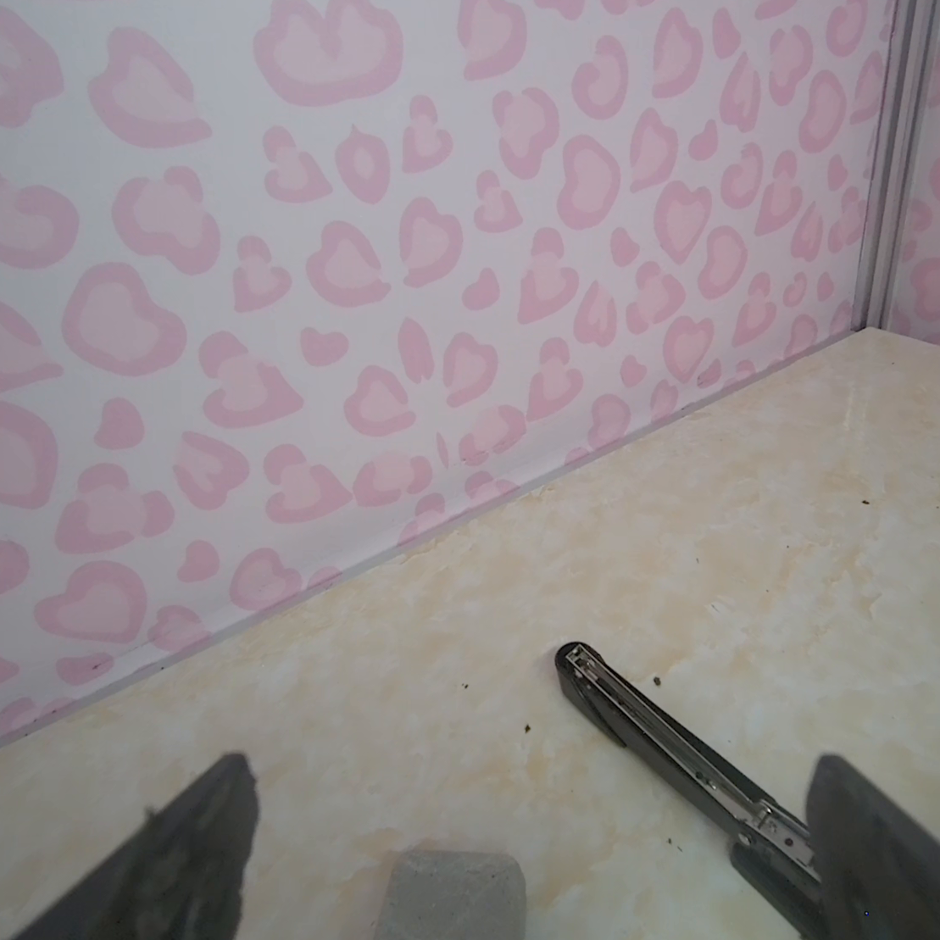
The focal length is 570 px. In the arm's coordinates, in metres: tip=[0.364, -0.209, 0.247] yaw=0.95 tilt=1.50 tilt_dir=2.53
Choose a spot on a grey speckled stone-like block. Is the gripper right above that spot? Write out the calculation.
Grey speckled stone-like block: at (453, 904)
Where the gripper would land: below the image
Error right in the image ≈ -0.065 m
Error up in the image ≈ 0.074 m
Image right, in the arm's axes = (cos(yaw), sin(yaw)) = (cos(0.95), sin(0.95)) = (0.582, 0.813)
Image up, in the arm's axes = (-sin(yaw), cos(yaw)) = (-0.813, 0.582)
Move = error right × image right + error up × image up = -0.065 × (0.582, 0.813) + 0.074 × (-0.813, 0.582) = (-0.098, -0.010) m
Target = tip + move = (0.364, -0.209) + (-0.098, -0.010) = (0.266, -0.219) m
Length of the move = √((-0.098)² + (-0.010)²) = 0.099 m
Lined up (within 0.02 m)? 0.099 ≥ 0.02, so no
